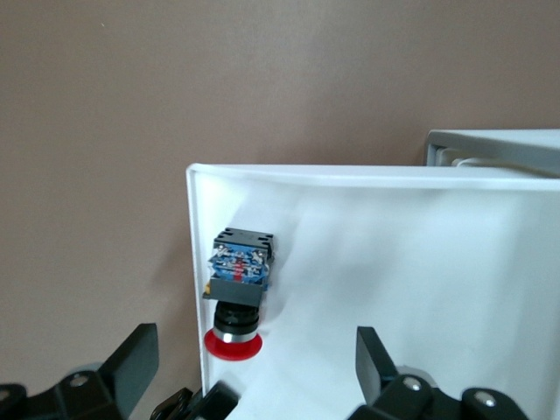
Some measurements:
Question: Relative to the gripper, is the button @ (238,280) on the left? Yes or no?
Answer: yes

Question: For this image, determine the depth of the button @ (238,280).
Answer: 20.1 cm

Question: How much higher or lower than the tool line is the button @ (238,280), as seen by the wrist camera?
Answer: up by 1.4 cm

